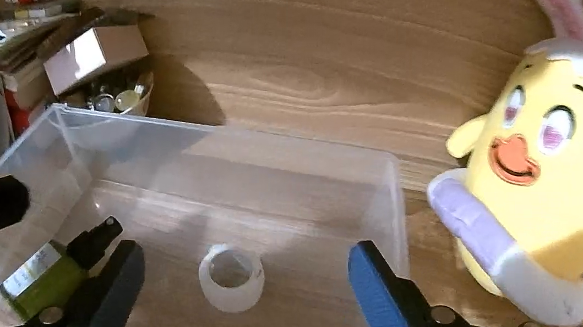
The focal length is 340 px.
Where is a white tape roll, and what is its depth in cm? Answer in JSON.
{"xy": [230, 261], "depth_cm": 20.4}
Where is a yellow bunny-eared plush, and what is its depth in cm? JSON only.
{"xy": [533, 137], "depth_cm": 14.2}
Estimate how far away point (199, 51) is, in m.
0.301
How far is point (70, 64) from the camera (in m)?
0.256
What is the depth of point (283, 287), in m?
0.213
